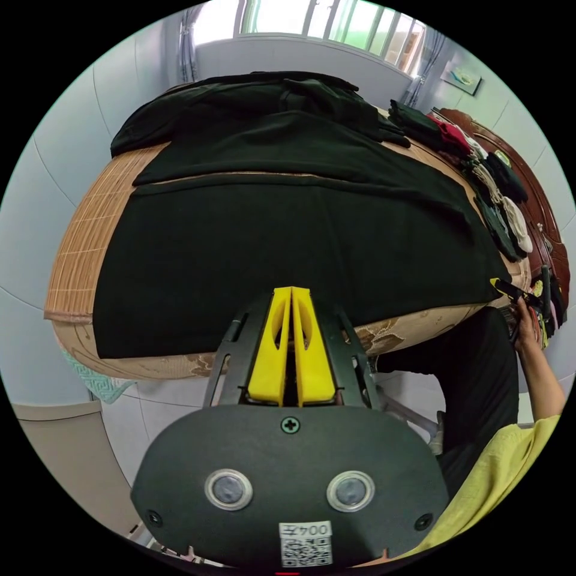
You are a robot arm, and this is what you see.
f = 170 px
Checking: how far is the spot at (156, 255) from the spot at (312, 330)? (in metres)
Answer: 0.241 meters
Distance, the spot at (259, 382) to the spot at (350, 303)? (in metres)
Answer: 0.180 meters
What's the range from the camera to the spot at (350, 303)? (in metres)
Answer: 0.216 meters
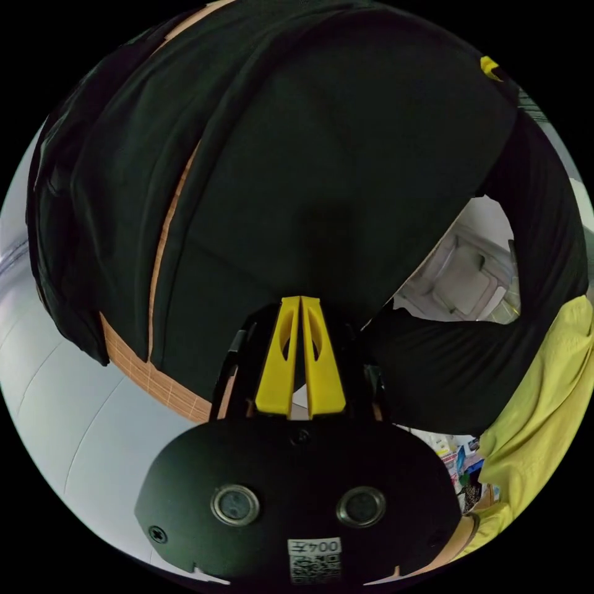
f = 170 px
Checking: how far is the spot at (235, 330) from the spot at (377, 304)? (in metres)
Answer: 0.203 meters
Distance, the spot at (417, 265) to the spot at (269, 298)? (in metres)
Answer: 0.193 meters
What's the range from the camera to the spot at (274, 295)? (in metres)
Answer: 0.219 meters
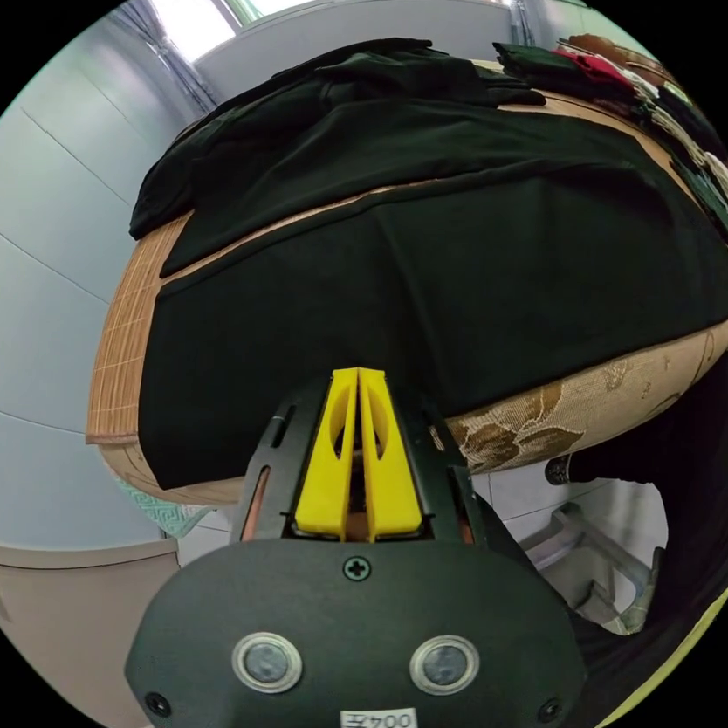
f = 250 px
Checking: how far is the spot at (456, 344) from the spot at (210, 342)? (in metres)
Answer: 0.265 meters
Distance, the spot at (502, 564) to the spot at (152, 348)? (in metres)
Answer: 0.432 meters
What's the range from the camera to the spot at (215, 521)? (in metres)
Answer: 0.875 meters
